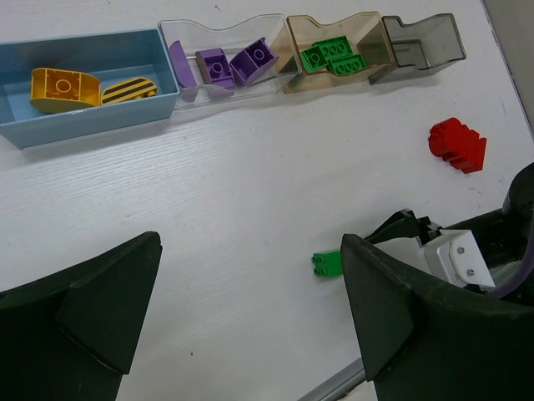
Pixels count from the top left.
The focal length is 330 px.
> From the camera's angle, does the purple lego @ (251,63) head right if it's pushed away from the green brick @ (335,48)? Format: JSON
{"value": "no"}
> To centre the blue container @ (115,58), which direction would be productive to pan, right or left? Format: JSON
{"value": "left"}
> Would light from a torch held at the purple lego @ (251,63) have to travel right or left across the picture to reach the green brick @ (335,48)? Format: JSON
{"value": "right"}
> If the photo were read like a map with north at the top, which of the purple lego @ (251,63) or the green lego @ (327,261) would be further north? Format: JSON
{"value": "the purple lego"}
